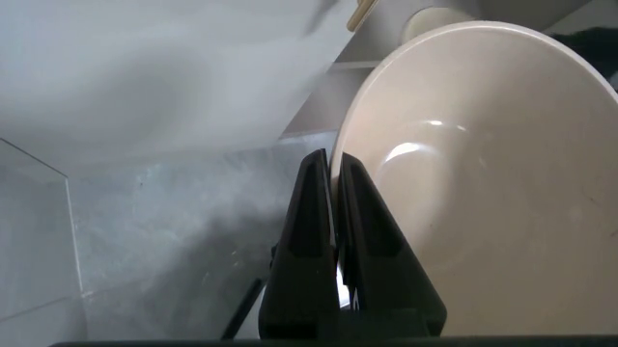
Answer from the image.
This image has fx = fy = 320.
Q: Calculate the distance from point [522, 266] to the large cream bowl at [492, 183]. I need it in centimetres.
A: Somewhere around 4.1 cm.
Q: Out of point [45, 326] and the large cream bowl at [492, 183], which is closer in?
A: It looks like the large cream bowl at [492, 183] is nearer.
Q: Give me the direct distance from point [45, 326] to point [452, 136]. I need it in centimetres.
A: I'd say 61.9 cm.
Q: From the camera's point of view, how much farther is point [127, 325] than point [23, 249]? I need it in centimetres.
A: 18.2 cm, approximately.
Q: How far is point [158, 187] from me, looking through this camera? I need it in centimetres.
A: I'd estimate 69.3 cm.
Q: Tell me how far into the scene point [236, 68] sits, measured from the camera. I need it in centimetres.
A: Depth: 35.7 cm.
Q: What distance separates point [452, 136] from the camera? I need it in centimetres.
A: It's 16.1 cm away.
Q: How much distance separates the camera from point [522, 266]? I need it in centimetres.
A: 14.3 cm from the camera.
